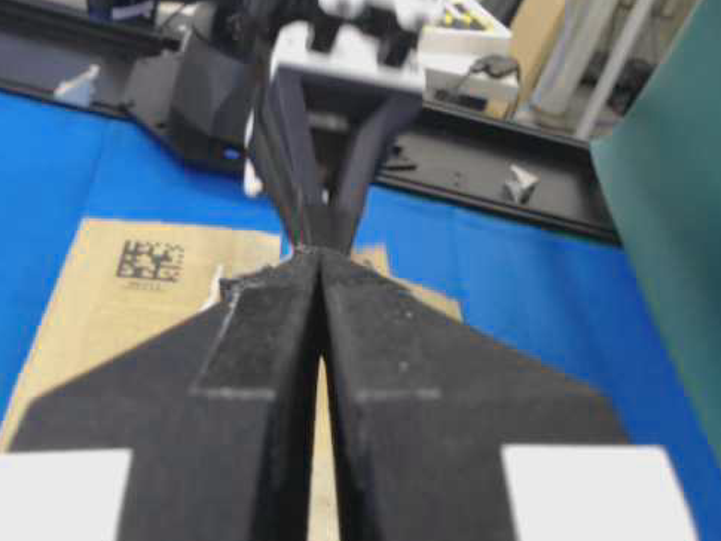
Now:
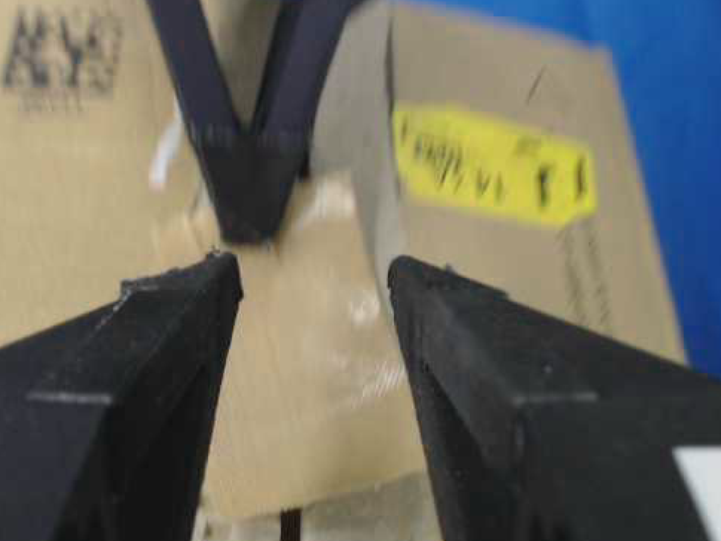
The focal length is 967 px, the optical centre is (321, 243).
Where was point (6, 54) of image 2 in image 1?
[118, 261]
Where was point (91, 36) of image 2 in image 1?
[166, 255]
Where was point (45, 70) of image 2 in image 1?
[140, 270]
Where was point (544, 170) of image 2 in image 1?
hidden
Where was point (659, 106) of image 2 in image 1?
hidden
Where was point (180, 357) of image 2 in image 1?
on the gripper
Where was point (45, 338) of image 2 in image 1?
on the gripper
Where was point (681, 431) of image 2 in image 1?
on the gripper
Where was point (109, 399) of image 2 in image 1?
on the gripper
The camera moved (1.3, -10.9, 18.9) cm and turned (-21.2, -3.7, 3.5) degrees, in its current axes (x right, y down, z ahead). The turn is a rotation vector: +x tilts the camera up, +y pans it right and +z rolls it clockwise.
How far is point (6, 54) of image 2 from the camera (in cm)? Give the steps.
Match in image 1: (118, 261)
Lens distortion: small
Corrected for the turn = (118, 261) rotated by (21.2, 3.7, -3.5) degrees = (163, -98)
Parallax in x = 163 - 6 = 157 px
Pixels from centre = 163 - 321 = -158 px
Depth = (focal length * move right - pixels from centre * move ahead) / parallax = (967 * 1.3 - (-158) * 18.9) / 157 = (1257.1 - (-2986.2)) / 157 = 4243.3 / 157 = 27.0 cm
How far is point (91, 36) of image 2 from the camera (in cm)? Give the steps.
Match in image 1: (166, 255)
Lens distortion: small
Corrected for the turn = (166, 255) rotated by (21.2, 3.7, -3.5) degrees = (212, -108)
Parallax in y = -108 - 36 = -144 px
Pixels from centre = -108 - 243 = -351 px
Depth = (focal length * move down - pixels from centre * move ahead) / parallax = (967 * (-10.9) - (-351) * 18.9) / (-144) = (-10540.3 - (-6633.9)) / (-144) = -3906.4 / (-144) = 27.1 cm
